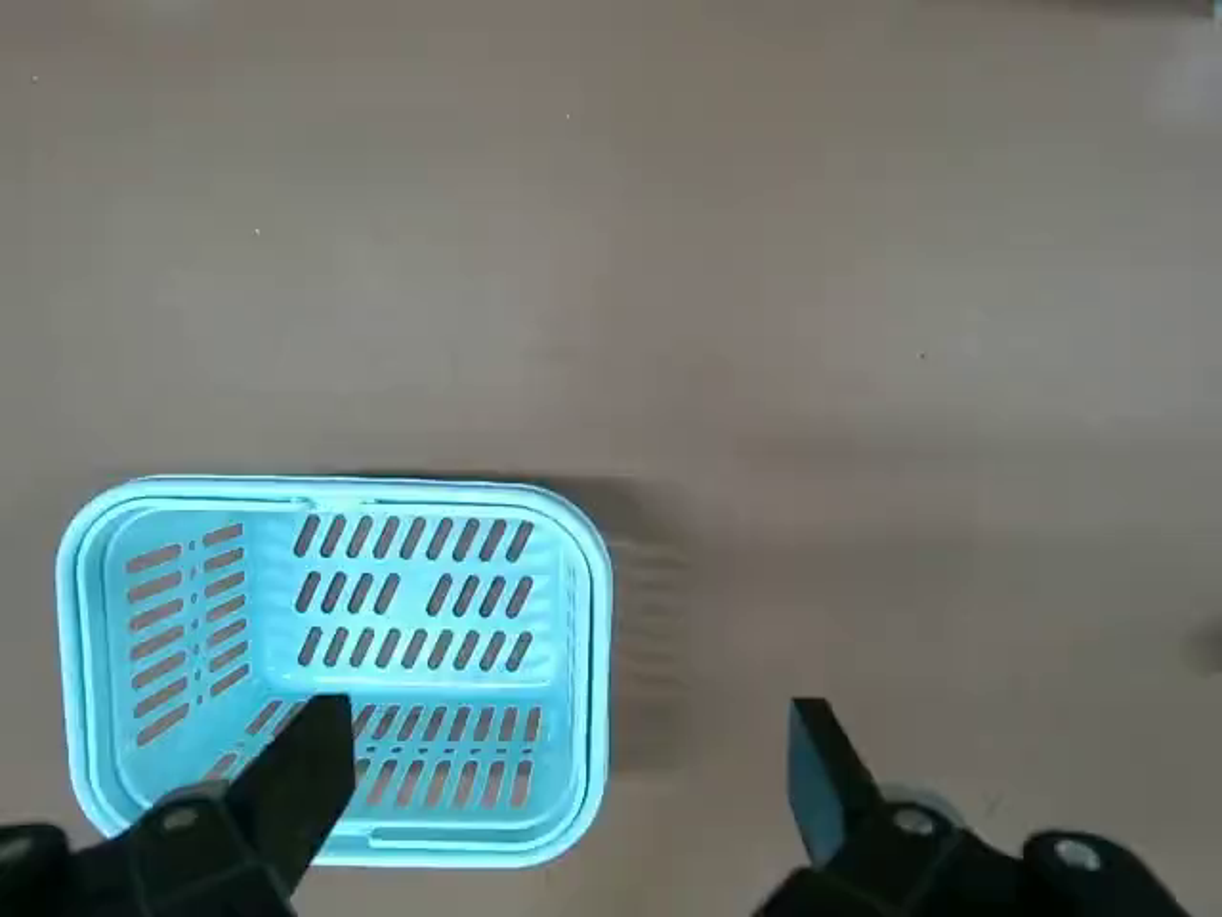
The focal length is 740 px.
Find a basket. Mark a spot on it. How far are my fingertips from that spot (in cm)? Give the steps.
Where the fingertips would meet: pixel (575, 709), depth ≈ 15.6 cm
Basket: pixel (596, 667), depth ≈ 43.4 cm
Ahead = object depth - fingertip depth = 43.4 - 15.6 = 27.8 cm
Right of the fingertips ≈ -0.2 cm
Down from the fingertips ≈ 6.6 cm
Straight-line distance = √(ahead² + right² + down²) = √(27.8² + (-0.2)² + 6.6²) = 28.6 cm
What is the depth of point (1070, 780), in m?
0.634
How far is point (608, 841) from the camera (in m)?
0.639
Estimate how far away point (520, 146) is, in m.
0.568
